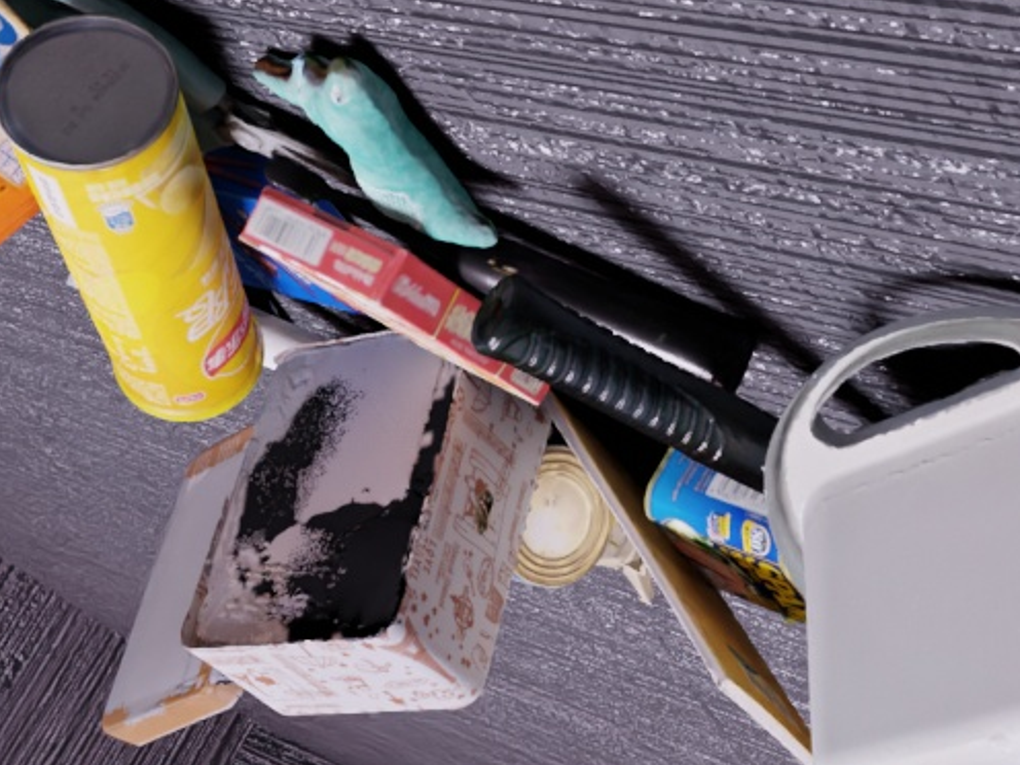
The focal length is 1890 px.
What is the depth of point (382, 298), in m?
0.788
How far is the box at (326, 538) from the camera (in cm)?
95.1
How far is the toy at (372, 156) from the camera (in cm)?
71.3
